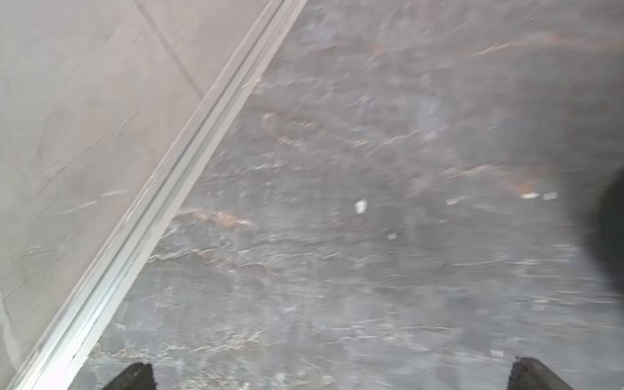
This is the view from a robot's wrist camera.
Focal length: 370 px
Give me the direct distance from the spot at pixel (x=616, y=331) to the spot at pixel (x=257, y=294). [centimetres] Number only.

24.6

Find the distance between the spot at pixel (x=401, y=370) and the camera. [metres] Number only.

0.246

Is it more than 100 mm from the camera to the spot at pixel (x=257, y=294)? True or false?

true

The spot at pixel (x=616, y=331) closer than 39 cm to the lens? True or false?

true

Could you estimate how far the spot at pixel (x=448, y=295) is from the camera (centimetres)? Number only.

25.9

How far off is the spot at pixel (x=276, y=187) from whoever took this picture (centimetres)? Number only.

32.3

